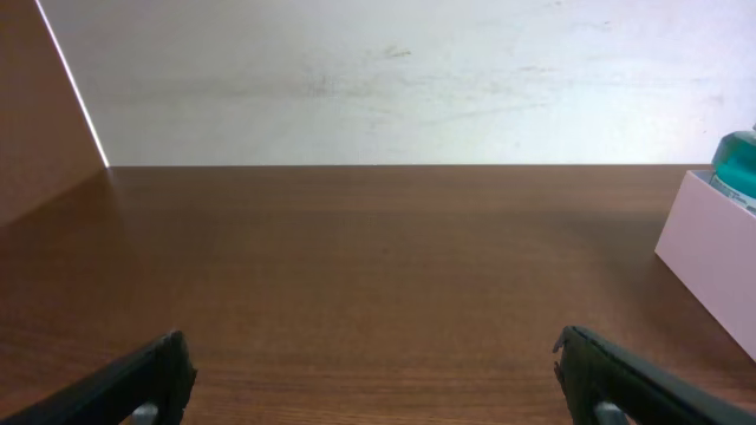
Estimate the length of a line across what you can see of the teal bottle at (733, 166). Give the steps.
Real size ≈ 5.5 cm
Edges: (733, 133), (733, 200)
Apparent size = 200 - 133 = 67 px
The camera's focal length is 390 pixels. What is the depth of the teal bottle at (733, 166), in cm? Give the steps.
Distance from the camera = focal length * real size / apparent size = 390 * 5.5 / 67 = 32.0 cm
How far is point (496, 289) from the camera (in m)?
0.356
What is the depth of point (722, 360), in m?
0.277
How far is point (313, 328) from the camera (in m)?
0.326
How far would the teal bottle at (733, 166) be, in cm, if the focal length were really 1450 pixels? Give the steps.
Distance from the camera = focal length * real size / apparent size = 1450 * 5.5 / 67 = 119.0 cm
